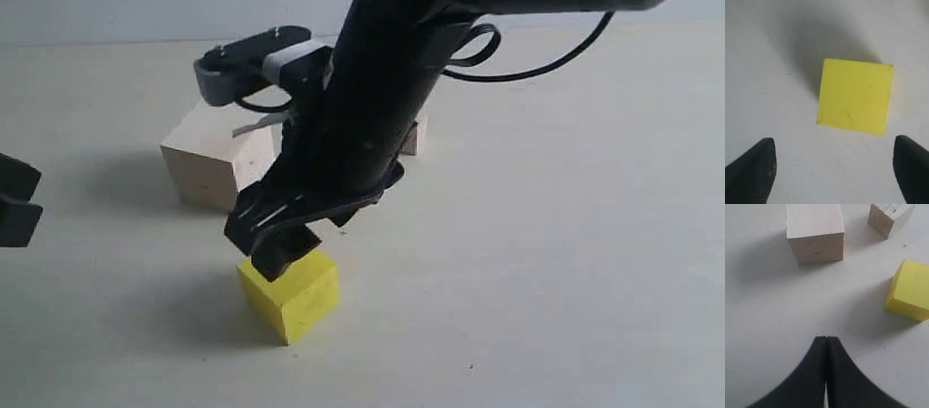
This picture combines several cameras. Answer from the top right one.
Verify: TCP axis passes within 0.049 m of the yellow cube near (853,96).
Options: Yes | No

Yes

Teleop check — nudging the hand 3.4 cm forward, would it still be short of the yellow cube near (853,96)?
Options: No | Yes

Yes

